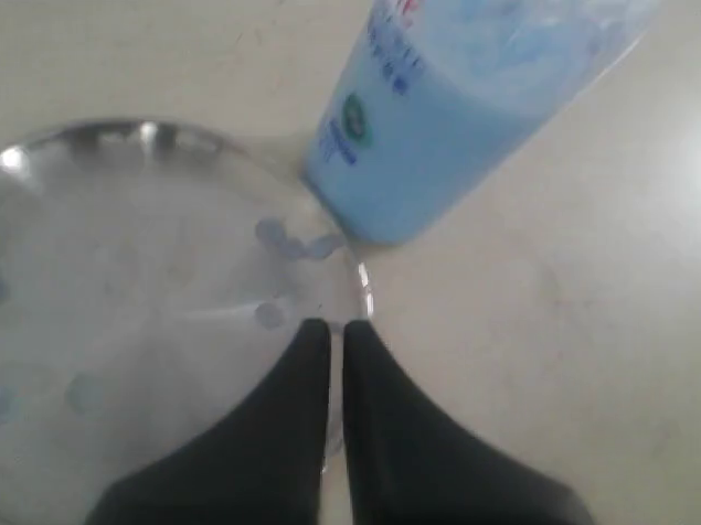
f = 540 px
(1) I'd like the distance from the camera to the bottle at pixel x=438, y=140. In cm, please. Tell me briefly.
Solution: Approximately 21.7cm.
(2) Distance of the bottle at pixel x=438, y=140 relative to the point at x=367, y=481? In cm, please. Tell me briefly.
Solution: approx 16.8cm
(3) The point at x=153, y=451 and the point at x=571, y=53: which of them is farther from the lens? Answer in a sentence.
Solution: That's the point at x=153, y=451.
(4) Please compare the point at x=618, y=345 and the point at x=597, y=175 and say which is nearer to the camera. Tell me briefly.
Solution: Closer: the point at x=618, y=345
